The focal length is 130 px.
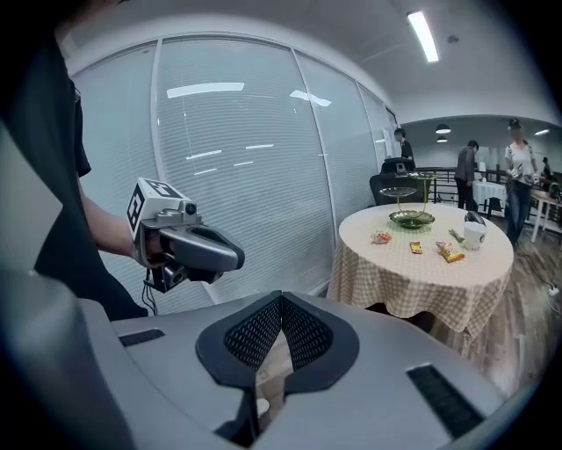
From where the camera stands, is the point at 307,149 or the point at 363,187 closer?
the point at 307,149

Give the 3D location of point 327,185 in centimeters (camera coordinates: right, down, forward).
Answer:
(38.0, -33.7, 106.4)

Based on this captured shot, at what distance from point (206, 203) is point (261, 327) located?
0.72 m

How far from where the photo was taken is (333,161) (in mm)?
1062

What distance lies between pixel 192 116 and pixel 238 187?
1.619 feet

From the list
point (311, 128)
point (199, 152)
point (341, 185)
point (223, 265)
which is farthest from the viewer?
point (341, 185)

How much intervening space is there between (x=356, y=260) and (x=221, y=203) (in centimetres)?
72.2

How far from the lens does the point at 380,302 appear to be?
1.384 ft

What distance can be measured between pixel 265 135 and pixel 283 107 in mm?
300

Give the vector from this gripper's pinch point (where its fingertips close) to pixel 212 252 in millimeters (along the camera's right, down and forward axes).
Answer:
(-67, -24, 25)

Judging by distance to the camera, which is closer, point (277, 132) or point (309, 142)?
point (277, 132)

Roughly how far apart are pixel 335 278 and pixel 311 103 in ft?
4.51

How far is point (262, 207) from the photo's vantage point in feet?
2.66

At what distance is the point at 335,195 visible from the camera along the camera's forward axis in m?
1.13

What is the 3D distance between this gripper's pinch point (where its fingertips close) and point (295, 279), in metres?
1.01

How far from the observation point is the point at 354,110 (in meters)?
1.16

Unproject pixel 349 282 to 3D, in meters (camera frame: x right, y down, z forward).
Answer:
(0.336, 0.283, 0.586)

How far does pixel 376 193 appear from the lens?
1.03 m

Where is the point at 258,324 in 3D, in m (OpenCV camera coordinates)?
(-0.014, 0.061, 0.069)

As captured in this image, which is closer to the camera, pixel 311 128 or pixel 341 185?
pixel 311 128

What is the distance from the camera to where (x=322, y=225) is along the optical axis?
3.602 ft

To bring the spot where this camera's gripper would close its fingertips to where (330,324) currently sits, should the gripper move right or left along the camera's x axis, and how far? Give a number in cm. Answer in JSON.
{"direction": "right", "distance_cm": 3.0}

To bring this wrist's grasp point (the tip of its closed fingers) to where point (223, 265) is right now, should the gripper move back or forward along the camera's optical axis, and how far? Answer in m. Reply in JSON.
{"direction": "forward", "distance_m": 0.029}

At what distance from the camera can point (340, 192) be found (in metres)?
1.15

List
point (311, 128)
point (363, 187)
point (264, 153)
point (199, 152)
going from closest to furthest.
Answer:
point (199, 152)
point (264, 153)
point (311, 128)
point (363, 187)

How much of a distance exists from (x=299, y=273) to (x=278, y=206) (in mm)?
575

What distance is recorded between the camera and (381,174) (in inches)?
35.73
